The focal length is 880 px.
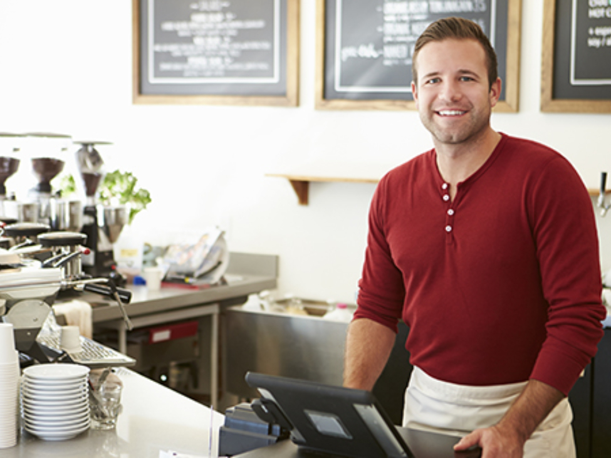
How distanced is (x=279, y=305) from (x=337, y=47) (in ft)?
3.65

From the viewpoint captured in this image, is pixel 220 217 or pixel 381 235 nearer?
pixel 381 235

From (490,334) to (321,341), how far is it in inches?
62.4

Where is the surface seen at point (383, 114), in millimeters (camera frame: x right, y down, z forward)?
(325, -475, 3626)

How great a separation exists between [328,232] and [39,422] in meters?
2.14

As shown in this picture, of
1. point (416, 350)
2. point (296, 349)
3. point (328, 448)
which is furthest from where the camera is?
point (296, 349)

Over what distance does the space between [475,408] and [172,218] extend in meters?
2.64

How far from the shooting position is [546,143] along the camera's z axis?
3308 mm

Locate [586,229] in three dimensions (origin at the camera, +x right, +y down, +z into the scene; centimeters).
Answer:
(53, 0, 165)

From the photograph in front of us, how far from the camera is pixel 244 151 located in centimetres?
397

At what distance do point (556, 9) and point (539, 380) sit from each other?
6.60ft

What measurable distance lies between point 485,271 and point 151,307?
6.03 ft

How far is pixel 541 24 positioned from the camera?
10.8ft

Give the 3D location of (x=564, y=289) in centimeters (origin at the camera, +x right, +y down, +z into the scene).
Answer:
(49, 11, 164)

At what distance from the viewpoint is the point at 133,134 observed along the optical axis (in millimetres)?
4276

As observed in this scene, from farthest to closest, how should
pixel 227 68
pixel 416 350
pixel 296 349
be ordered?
pixel 227 68 → pixel 296 349 → pixel 416 350

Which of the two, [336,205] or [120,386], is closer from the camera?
[120,386]

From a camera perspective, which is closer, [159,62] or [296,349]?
[296,349]

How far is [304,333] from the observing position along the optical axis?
333 cm

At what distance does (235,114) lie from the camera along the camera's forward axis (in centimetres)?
398

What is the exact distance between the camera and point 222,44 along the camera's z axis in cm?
397

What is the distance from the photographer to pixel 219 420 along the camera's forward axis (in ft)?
6.44

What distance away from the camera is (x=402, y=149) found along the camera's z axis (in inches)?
142
